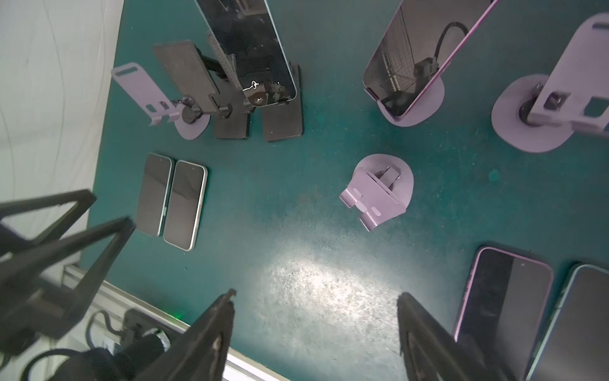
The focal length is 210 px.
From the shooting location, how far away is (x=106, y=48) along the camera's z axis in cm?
48.7

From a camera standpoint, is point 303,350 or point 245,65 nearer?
point 245,65

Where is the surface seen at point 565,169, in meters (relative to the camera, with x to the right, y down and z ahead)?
(0.285, -0.015, 0.242)

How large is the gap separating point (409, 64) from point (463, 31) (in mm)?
49

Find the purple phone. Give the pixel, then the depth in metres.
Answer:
(500, 306), 0.248 metres

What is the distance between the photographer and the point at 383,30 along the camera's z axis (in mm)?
310

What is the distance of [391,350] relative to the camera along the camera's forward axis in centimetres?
28.6

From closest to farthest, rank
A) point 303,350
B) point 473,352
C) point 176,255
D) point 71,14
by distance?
point 473,352
point 303,350
point 176,255
point 71,14

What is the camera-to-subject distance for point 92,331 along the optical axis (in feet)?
1.475

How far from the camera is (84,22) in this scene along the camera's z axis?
450 millimetres

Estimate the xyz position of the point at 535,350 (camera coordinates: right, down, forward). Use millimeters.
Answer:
(245, 174, 237)

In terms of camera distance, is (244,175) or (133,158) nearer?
(244,175)

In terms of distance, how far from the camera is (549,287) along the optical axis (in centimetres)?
23.4

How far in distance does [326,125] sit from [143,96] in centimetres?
28.7

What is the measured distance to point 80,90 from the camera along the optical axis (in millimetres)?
463

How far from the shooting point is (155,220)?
41.4cm

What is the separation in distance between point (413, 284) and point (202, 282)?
0.349 metres

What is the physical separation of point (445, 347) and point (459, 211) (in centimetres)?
25.2
